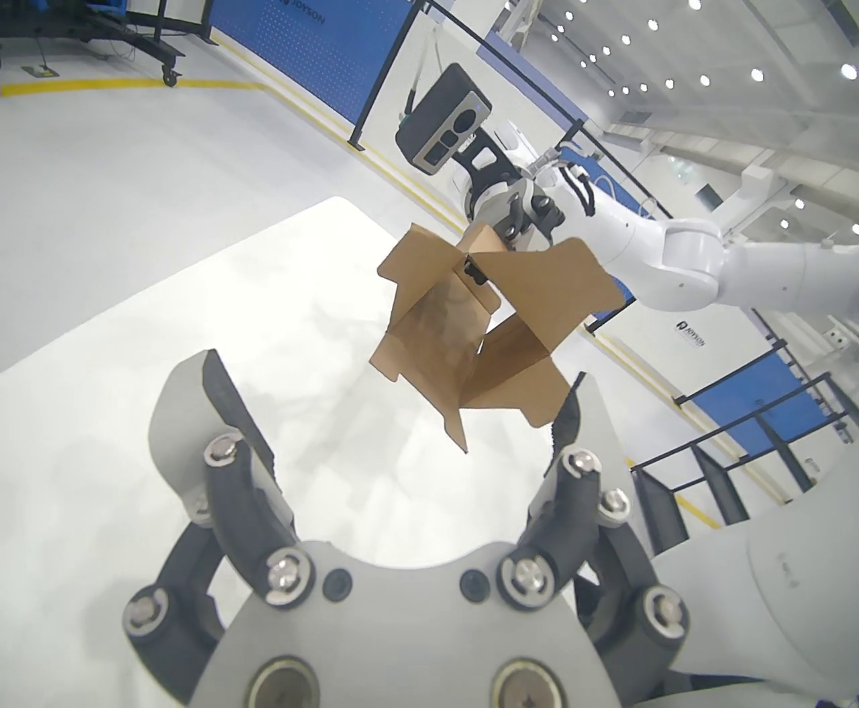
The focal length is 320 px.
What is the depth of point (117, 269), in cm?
93.5
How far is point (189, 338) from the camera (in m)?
0.29
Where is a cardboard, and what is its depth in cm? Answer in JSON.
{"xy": [437, 342], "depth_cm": 26.1}
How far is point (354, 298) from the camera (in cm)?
47.9
